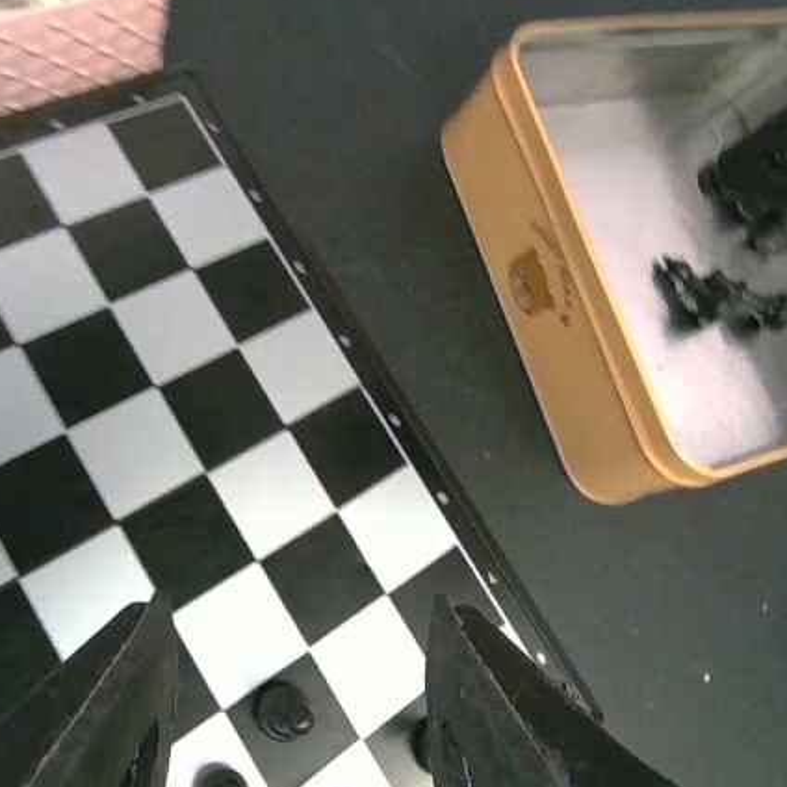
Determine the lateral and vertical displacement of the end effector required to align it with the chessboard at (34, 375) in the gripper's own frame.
Left 0.085 meters / down 0.022 meters.
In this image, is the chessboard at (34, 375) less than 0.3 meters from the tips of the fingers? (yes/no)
Yes.
